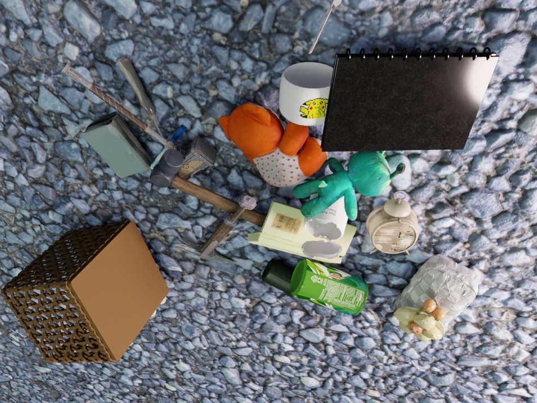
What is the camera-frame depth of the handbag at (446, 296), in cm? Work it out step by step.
Edges: (458, 263), (406, 333)
Real size across the view ≈ 16.6 cm
Apparent size = √((458 - 406)² + (333 - 263)²) = 87 px
Focal length ≈ 510 px
Distance = focal length · real size / apparent size = 510 · 16.6 / 87 = 97.3 cm
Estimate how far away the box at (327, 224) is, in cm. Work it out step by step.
Edges: (340, 197), (340, 258)
Real size across the view ≈ 10.9 cm
Apparent size = 258 - 197 = 61 px
Distance = focal length · real size / apparent size = 510 · 10.9 / 61 = 91.1 cm
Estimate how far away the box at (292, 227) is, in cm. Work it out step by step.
Edges: (267, 214), (353, 235)
Real size across the view ≈ 17.5 cm
Apparent size = √((353 - 267)² + (235 - 214)²) = 89 px
Distance = focal length · real size / apparent size = 510 · 17.5 / 89 = 100.3 cm
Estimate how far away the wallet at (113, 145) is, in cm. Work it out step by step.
Edges: (98, 118), (139, 173)
Real size across the view ≈ 13.7 cm
Apparent size = √((139 - 98)² + (173 - 118)²) = 69 px
Distance = focal length · real size / apparent size = 510 · 13.7 / 69 = 101.3 cm
